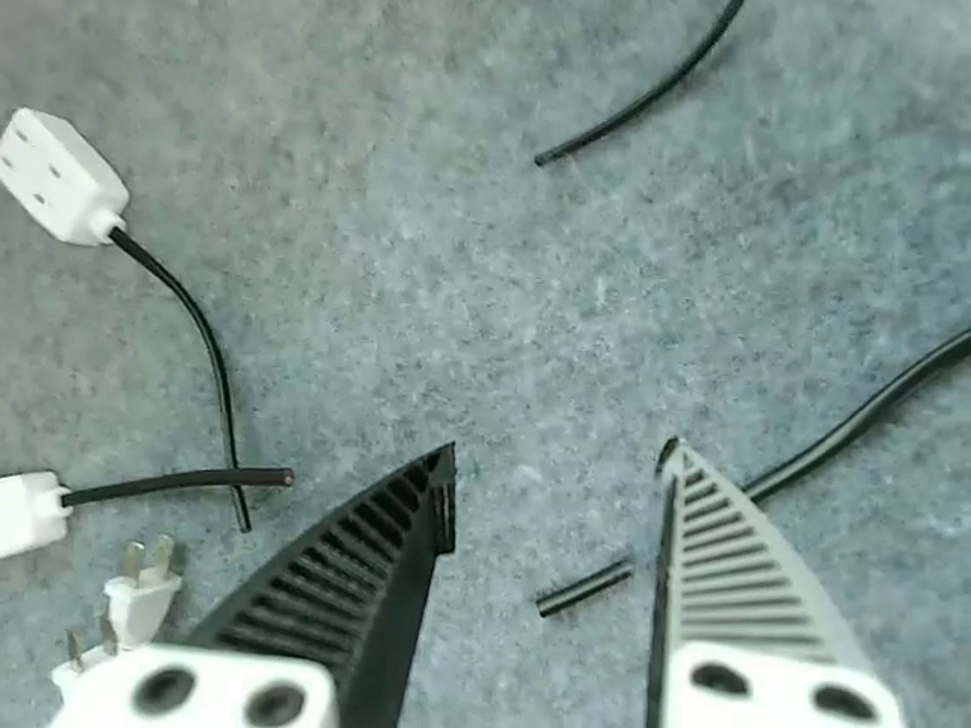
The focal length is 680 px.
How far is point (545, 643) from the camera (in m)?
0.194
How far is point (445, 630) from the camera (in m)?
0.206
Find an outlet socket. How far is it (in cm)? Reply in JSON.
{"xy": [56, 173], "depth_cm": 24.5}
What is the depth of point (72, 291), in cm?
26.7
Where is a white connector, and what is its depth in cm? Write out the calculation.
Position in the image: (23, 511)
Endpoints: (35, 472), (35, 548)
Size in the image = 548 − 472 = 76 px
Real size ≈ 2.8 cm
Distance = focal length × real size ÷ size in the image = 680 × 2.8 ÷ 76 = 25.1 cm
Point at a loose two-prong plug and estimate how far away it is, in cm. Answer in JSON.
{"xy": [131, 605], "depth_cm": 22.8}
